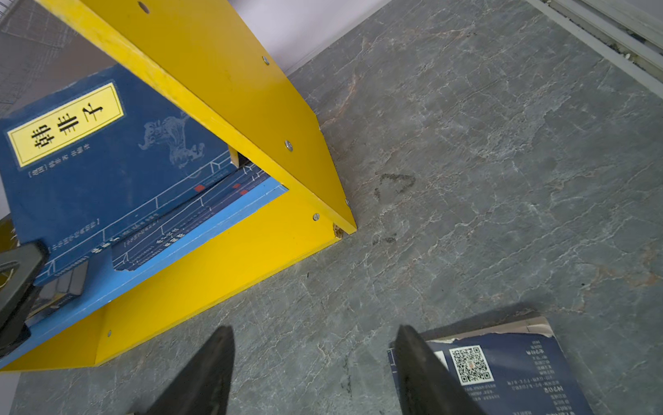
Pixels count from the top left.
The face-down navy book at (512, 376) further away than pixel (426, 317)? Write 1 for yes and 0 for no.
0
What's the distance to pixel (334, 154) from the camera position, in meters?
0.389 meters
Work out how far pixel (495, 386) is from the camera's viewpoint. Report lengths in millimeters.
233 millimeters
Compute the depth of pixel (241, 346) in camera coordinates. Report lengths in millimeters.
358 millimeters
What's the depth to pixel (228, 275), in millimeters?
389 millimeters
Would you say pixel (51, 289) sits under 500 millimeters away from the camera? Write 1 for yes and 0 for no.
1
